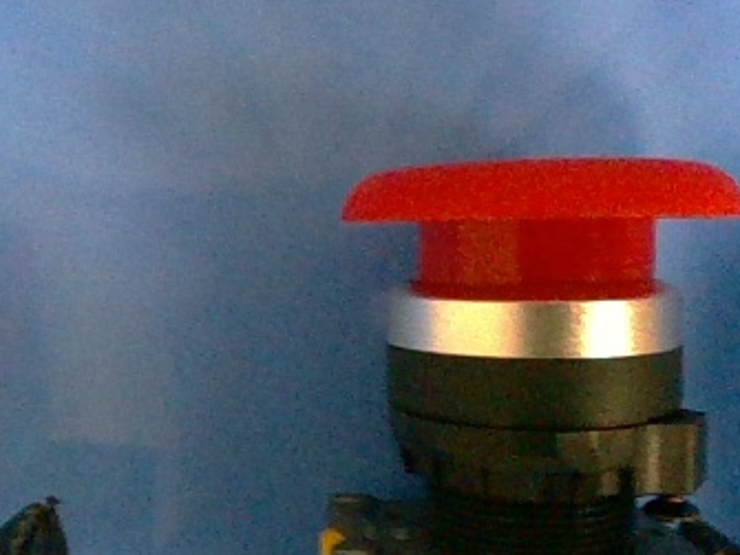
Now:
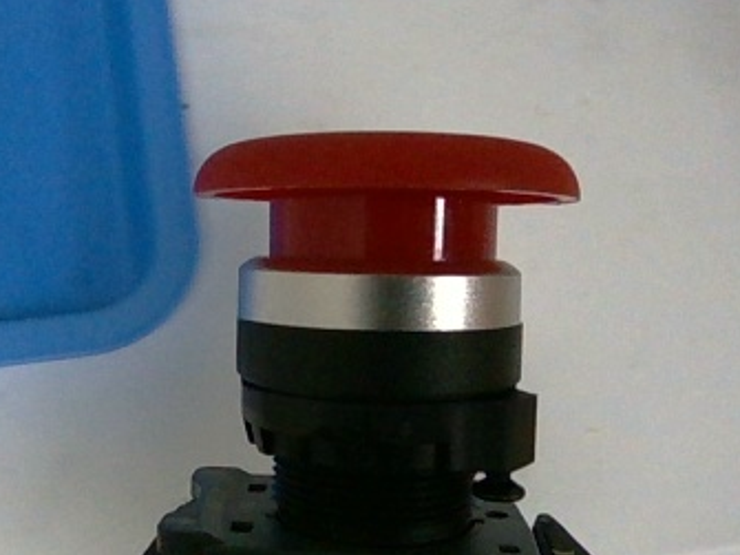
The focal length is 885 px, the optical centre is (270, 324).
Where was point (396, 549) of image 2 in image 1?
on the gripper
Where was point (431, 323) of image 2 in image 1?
moved
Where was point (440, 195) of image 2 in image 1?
moved
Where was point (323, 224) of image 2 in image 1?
moved
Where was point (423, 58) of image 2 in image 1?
out of view
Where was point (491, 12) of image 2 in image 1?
out of view
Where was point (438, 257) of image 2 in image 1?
moved
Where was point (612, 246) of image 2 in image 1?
out of view
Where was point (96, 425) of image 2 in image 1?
out of view
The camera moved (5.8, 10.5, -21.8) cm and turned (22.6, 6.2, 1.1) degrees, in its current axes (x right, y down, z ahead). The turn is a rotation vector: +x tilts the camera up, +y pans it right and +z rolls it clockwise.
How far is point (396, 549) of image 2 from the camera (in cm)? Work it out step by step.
Match in image 1: it moves with the camera, so can't triangulate
Depth by eye: about 8.2 cm
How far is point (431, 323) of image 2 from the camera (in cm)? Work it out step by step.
Match in image 1: it moved, so can't triangulate
Depth by eye: about 8.3 cm
